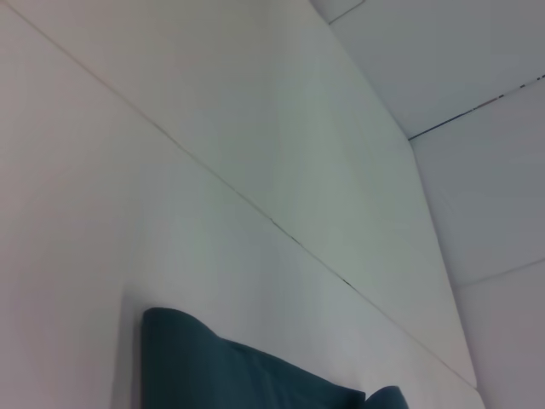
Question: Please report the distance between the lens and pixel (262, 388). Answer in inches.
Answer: Roughly 13.6 inches.

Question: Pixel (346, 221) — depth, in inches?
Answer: Roughly 24.6 inches.

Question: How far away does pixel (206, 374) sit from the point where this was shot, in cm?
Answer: Close to 27.5 centimetres.

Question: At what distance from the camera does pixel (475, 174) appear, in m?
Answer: 1.054 metres, roughly.

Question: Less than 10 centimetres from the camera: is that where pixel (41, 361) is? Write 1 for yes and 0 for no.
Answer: 0

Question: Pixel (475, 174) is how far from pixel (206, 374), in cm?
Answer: About 91.3 centimetres apart.

